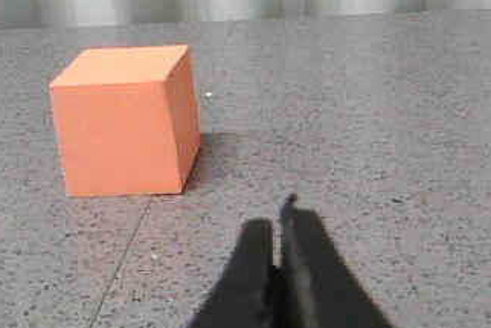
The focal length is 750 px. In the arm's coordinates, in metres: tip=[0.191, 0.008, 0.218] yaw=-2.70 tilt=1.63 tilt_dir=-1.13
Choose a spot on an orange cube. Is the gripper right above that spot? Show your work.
Orange cube: pixel (122, 122)
Spot straight below the gripper: below the picture
Gap right in the picture ≈ -0.083 m
Gap up in the picture ≈ 0.250 m
Picture right, in the arm's axes = (cos(yaw), sin(yaw)) = (cos(-2.70), sin(-2.70)) = (-0.904, -0.427)
Picture up, in the arm's axes = (-sin(yaw), cos(yaw)) = (0.427, -0.904)
Move = gap right × picture right + gap up × picture up = -0.083 × (-0.904, -0.427) + 0.250 × (0.427, -0.904) = (0.182, -0.191) m
Target = tip + move = (0.191, 0.008) + (0.182, -0.191) = (0.373, -0.183) m
Distance to move = √(0.182² + (-0.191)²) = 0.264 m
Lined up (within 0.02 m)? 0.264 ≥ 0.02, so no
